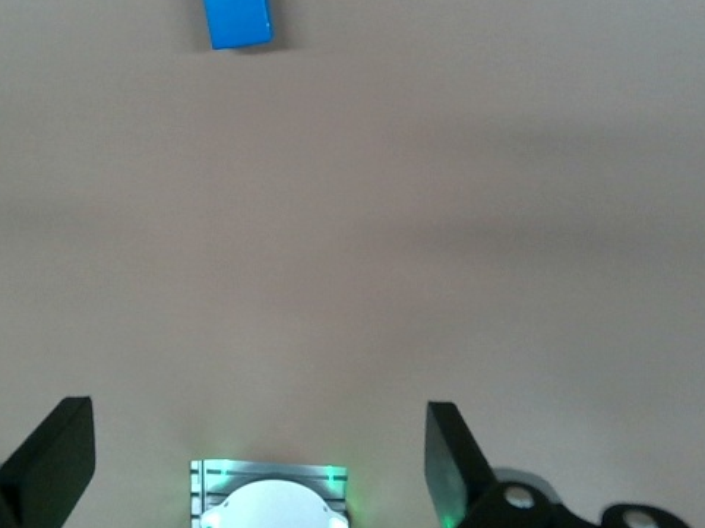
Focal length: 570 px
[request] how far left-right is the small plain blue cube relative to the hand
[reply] 4.0 centimetres to the left to line up with the small plain blue cube.
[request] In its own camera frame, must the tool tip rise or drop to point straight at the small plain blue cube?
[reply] I'd say up.
